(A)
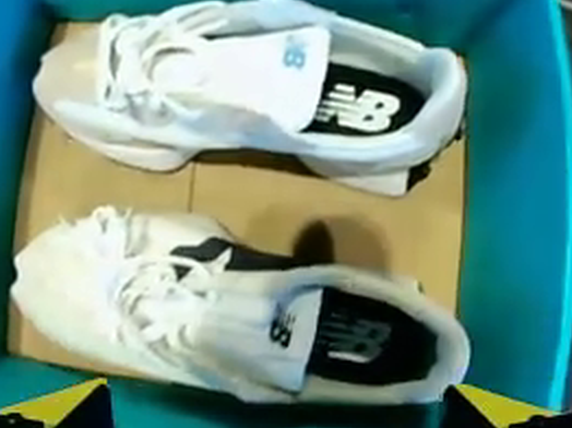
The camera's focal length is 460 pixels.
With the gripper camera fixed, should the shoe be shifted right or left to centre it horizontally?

right

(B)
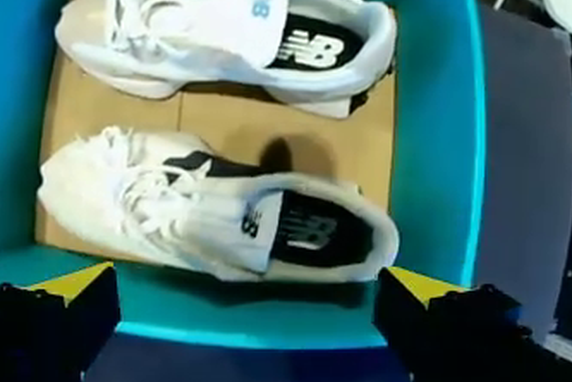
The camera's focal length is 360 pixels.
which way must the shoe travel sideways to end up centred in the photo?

right

